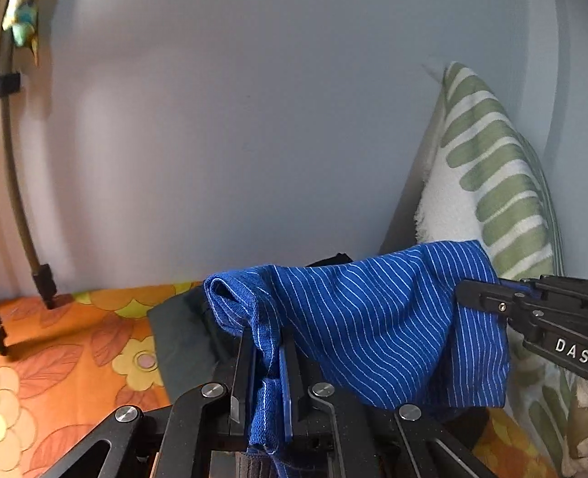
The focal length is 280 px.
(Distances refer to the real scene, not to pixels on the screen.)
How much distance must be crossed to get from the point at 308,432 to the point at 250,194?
296mm

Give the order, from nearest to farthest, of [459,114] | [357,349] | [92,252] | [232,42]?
[357,349]
[232,42]
[92,252]
[459,114]

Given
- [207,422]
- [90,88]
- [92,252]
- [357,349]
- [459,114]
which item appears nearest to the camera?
[207,422]

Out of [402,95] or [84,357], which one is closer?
[84,357]

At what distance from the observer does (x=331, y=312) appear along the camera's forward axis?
13.7 centimetres

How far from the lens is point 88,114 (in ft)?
0.63

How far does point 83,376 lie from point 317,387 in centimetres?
23.5

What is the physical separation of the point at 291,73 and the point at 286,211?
0.18m

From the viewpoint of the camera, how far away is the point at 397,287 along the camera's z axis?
0.15 metres

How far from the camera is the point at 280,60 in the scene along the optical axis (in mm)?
264

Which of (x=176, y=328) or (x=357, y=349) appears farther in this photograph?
(x=176, y=328)

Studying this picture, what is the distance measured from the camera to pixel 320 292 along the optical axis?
0.471 feet

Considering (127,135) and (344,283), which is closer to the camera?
(344,283)

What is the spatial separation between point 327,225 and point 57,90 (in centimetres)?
39.4

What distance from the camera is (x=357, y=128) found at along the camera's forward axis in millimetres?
362

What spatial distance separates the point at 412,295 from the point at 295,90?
25.6 centimetres

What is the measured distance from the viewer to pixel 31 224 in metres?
0.20

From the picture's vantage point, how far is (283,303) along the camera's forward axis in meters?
0.13

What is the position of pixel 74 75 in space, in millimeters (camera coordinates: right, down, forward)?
(-195, -161, 166)

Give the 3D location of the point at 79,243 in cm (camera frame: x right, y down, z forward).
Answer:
(-23.6, 0.0, 24.4)

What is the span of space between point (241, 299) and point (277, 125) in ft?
0.81

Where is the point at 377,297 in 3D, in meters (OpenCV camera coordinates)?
(0.046, 0.031, 0.146)

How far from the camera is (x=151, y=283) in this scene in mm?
317
